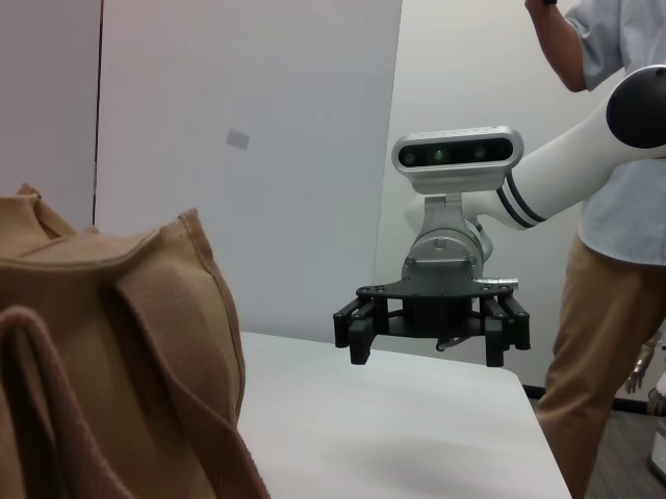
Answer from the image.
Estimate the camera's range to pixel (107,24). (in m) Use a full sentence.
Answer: As far as I can tell, pixel (107,24) is 0.77 m from the camera.
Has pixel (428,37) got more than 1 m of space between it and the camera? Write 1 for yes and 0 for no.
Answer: 1
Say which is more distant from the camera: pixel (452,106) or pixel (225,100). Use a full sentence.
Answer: Checking pixel (452,106) against pixel (225,100), the farther from the camera turns out to be pixel (452,106).
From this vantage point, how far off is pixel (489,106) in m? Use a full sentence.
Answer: From the lens, pixel (489,106) is about 1.49 m away.
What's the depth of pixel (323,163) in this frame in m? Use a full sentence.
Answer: Seen from the camera, pixel (323,163) lies at a depth of 0.74 m.
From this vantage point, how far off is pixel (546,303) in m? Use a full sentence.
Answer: In this image, the depth of pixel (546,303) is roughly 1.48 m.
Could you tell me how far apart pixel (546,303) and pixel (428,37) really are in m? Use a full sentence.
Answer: The distance from pixel (546,303) to pixel (428,37) is 0.68 m.
